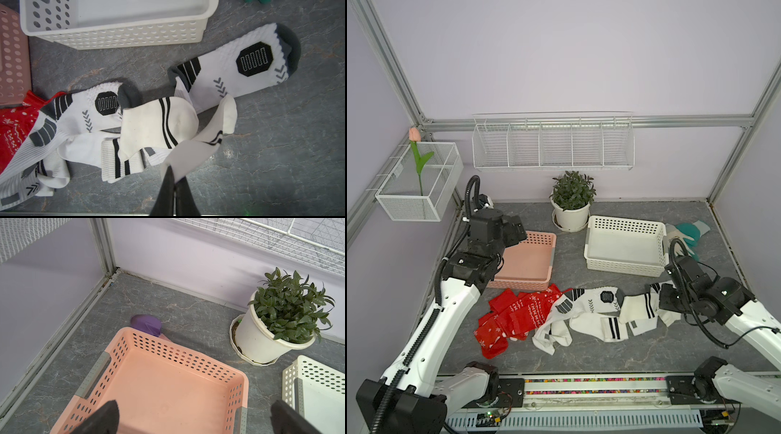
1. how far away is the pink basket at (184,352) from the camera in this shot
Roughly 362 millimetres from the viewpoint.
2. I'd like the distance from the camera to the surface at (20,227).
It's 163 millimetres away.
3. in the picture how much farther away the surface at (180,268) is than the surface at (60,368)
I'd say 133 millimetres.
